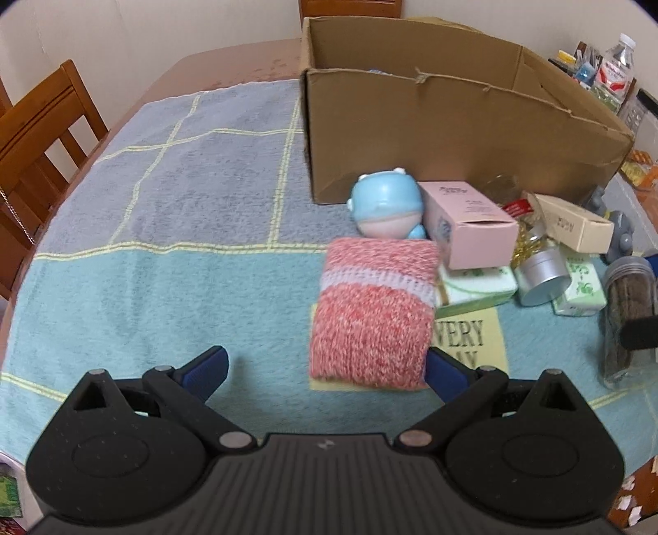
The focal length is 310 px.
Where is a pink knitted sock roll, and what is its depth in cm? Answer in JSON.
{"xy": [374, 312], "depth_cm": 14.1}
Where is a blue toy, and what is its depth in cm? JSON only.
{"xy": [384, 205], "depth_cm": 17.3}
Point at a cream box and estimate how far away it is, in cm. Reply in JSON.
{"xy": [576, 224], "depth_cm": 15.0}
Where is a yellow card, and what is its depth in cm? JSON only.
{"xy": [472, 341], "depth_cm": 16.7}
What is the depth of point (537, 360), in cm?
15.7
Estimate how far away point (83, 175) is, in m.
0.280
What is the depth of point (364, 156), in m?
0.186
